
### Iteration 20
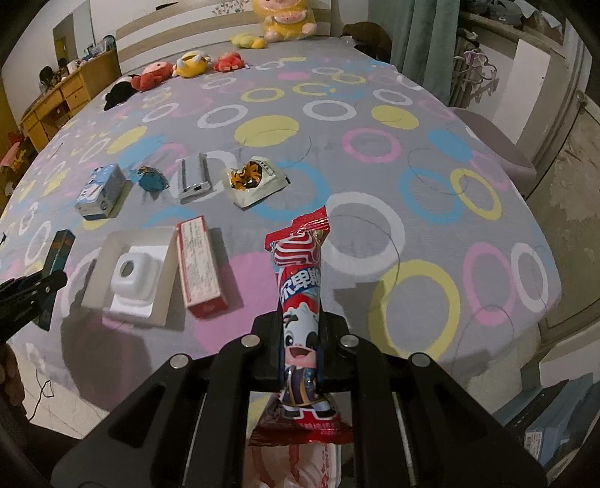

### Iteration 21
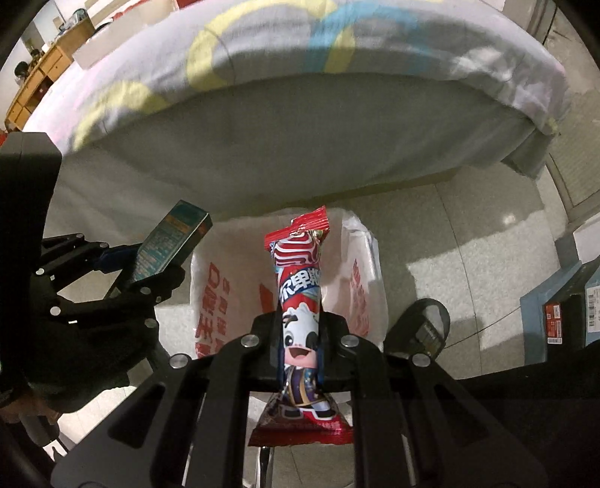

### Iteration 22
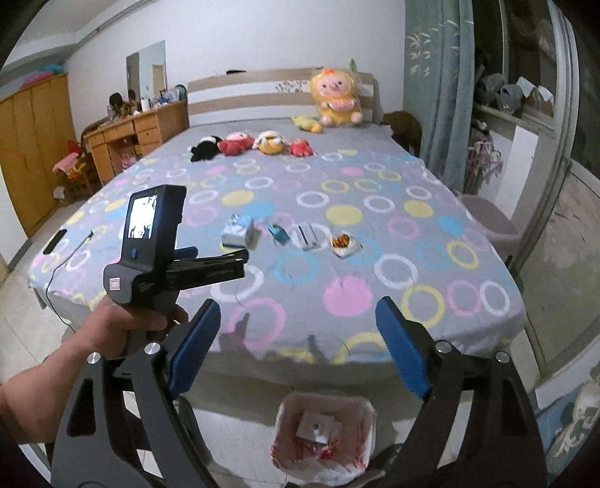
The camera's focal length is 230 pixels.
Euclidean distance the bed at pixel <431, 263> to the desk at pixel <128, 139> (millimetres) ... 2709
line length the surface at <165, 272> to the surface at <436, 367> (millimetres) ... 207
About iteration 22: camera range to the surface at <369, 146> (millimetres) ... 1236
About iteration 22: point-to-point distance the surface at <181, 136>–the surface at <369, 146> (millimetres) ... 1526
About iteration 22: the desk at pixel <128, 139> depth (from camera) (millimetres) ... 1747
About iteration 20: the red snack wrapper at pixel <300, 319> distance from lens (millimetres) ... 82
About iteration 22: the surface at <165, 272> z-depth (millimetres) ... 180
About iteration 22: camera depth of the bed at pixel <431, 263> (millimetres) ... 495
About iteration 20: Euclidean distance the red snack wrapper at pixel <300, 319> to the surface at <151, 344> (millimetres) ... 176
